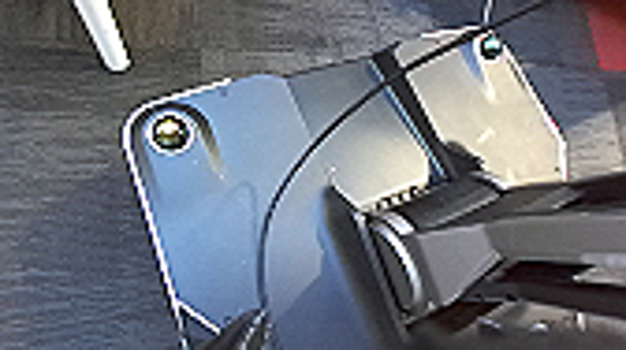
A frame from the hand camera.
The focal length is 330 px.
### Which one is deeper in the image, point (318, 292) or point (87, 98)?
point (87, 98)

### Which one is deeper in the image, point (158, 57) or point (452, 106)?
point (158, 57)

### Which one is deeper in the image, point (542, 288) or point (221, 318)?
point (221, 318)

